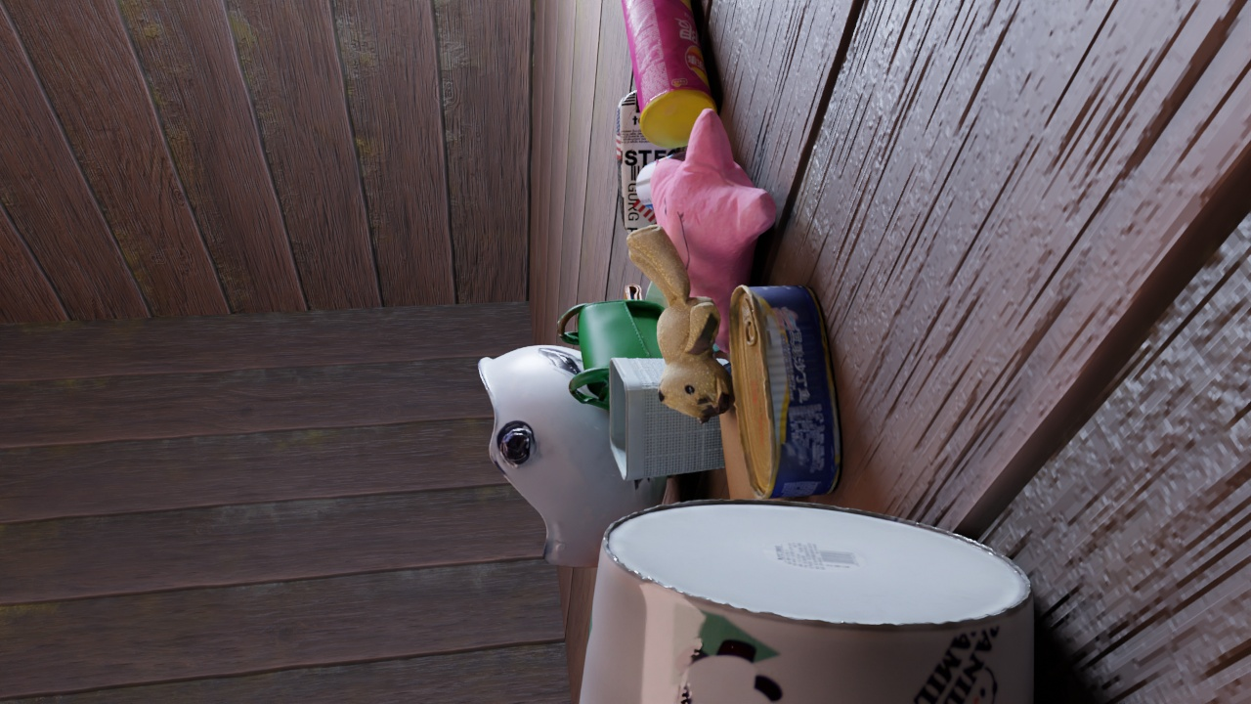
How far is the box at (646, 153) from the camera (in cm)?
100.7
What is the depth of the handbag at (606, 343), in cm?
90.4
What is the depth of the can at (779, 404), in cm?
61.2
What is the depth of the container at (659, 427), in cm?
78.8
